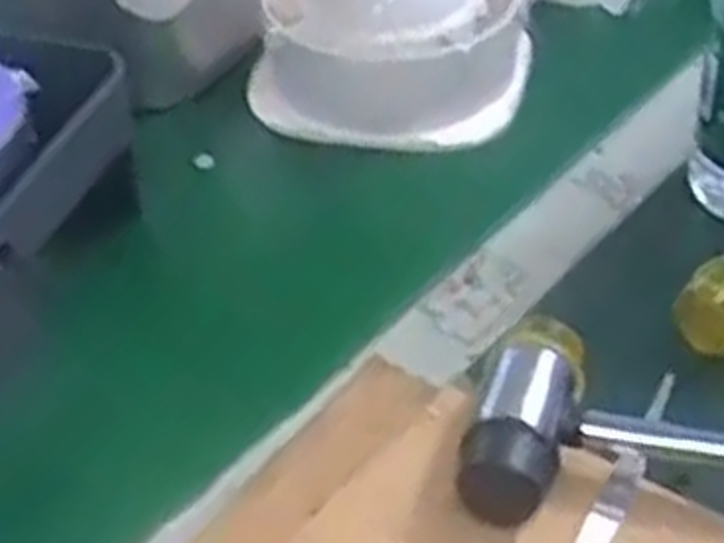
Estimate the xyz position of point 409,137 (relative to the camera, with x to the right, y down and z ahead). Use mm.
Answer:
(23, -65, 656)

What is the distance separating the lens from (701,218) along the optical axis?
61.2 cm

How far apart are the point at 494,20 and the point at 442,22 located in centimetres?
2.7

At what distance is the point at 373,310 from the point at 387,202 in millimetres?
63

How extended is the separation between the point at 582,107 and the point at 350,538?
15.24 inches

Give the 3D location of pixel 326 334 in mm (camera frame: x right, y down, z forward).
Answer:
(-19, 35, 775)

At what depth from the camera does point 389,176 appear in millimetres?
767

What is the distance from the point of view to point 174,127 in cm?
71.3

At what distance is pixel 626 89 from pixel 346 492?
391 millimetres

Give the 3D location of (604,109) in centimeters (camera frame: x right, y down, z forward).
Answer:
(14.4, -9.6, 79.5)

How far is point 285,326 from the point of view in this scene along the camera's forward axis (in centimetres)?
76.6

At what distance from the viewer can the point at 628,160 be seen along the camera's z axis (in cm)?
63.7

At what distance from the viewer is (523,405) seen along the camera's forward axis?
47.7cm

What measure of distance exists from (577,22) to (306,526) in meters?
0.392

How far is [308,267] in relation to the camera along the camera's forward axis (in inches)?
30.04

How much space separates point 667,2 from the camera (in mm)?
790

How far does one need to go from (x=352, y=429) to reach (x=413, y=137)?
184mm

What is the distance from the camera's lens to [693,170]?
0.610 meters
